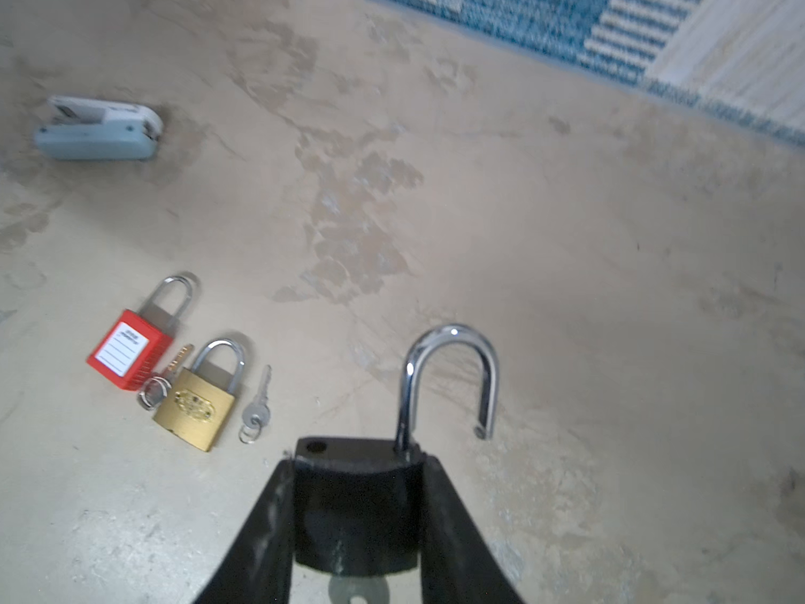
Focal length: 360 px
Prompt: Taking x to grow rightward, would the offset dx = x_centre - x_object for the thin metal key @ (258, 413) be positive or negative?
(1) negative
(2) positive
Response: (2)

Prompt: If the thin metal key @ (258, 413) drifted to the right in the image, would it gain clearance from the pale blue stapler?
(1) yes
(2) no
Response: (1)

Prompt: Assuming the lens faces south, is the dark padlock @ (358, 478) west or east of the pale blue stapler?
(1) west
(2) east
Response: (1)

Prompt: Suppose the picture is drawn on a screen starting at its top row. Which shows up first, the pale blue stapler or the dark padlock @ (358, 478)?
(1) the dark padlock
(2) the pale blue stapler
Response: (2)

